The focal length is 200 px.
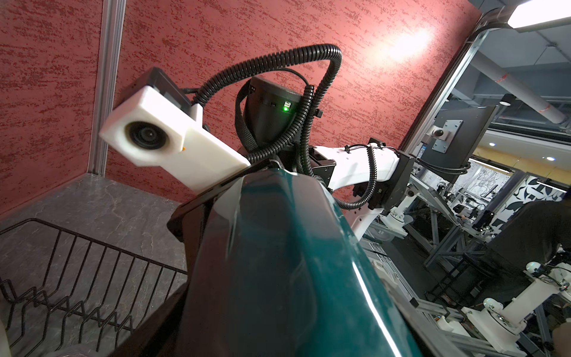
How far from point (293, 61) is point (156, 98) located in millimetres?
98

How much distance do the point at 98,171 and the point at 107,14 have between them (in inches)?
17.80

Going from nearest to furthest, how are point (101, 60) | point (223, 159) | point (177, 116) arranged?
1. point (177, 116)
2. point (223, 159)
3. point (101, 60)

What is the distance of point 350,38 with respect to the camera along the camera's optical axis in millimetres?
638

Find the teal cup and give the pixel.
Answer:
(293, 262)

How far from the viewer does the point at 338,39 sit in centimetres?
63.7

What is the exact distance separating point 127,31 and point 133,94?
68.6cm

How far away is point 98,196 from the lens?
22.99 inches

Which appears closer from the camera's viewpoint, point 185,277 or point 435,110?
point 185,277

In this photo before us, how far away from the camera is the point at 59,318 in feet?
1.11

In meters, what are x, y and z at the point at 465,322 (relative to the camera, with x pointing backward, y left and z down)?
(-0.801, -0.730, 0.543)

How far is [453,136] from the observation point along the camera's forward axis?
0.70 m

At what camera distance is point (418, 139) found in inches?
29.95

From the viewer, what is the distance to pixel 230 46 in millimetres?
614

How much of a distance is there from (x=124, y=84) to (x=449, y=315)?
4.614 ft

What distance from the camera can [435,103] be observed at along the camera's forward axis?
0.71 metres

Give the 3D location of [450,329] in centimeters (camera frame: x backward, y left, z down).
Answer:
(-73.1, -61.1, 52.1)
